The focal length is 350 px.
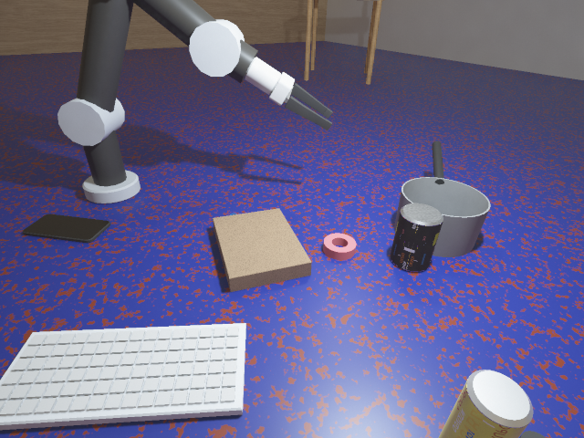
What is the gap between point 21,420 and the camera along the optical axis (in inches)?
15.37

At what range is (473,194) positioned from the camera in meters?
0.739

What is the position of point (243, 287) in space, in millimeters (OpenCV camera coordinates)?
(-83, 117, 592)

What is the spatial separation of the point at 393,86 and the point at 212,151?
1417 mm

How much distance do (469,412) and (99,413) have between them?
0.392 metres

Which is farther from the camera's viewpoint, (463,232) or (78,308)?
(463,232)

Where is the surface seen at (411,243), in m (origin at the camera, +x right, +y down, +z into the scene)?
(0.210, 0.043, 0.613)

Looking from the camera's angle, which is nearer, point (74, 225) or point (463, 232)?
point (463, 232)

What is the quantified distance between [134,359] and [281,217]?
0.384 meters

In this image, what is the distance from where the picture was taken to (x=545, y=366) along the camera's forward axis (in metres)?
0.485

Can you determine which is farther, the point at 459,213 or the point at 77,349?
the point at 459,213

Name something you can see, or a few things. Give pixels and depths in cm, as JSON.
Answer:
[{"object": "pot", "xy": [448, 203], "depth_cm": 79.0}, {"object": "keyboard", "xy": [124, 376], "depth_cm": 43.5}, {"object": "phone", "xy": [67, 228], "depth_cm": 71.9}]

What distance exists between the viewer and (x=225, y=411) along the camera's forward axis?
1.338ft

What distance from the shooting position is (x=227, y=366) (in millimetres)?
451

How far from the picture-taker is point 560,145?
1.269 m

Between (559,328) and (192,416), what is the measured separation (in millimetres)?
557

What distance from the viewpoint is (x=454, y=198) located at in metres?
0.777

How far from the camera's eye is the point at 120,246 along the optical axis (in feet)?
2.249
